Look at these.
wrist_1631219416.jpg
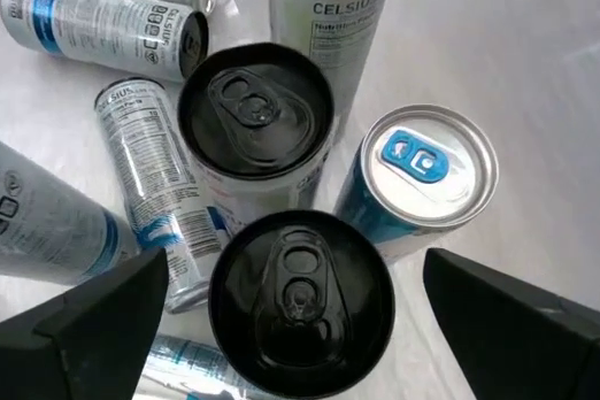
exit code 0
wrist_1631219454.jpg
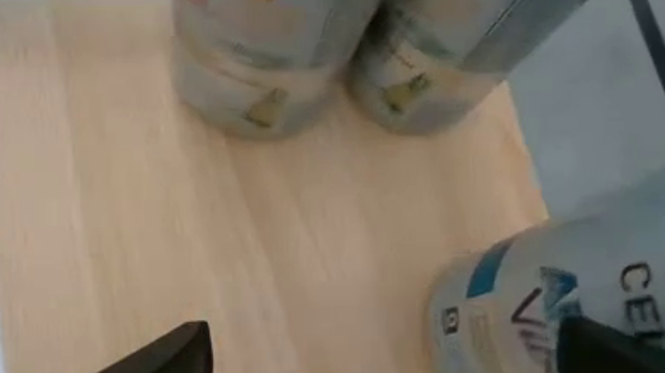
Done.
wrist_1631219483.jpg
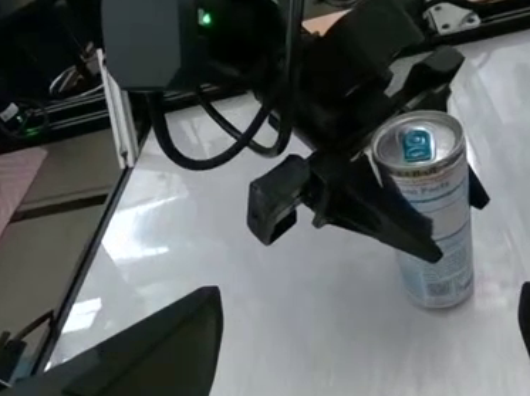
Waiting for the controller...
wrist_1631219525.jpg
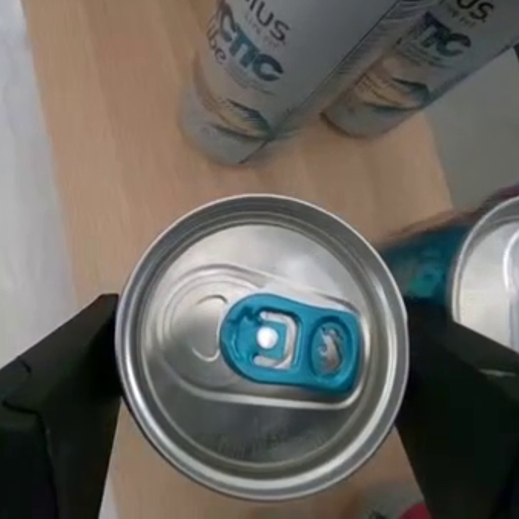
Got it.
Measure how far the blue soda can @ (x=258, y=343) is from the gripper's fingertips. 23 millimeters
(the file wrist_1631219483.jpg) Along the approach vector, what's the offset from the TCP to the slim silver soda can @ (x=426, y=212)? 153 millimeters
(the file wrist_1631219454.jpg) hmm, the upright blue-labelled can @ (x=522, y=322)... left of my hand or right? right
